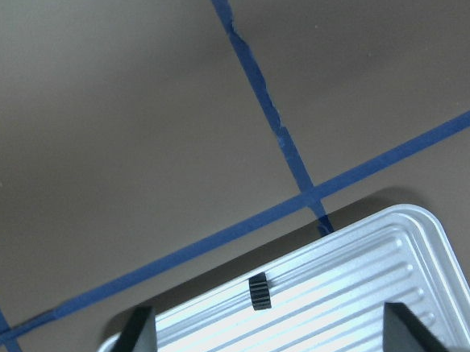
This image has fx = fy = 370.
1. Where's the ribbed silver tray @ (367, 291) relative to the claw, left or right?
right
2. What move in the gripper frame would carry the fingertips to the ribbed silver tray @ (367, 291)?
right: 7.8 cm, down: 3.4 cm, forward: 10.2 cm
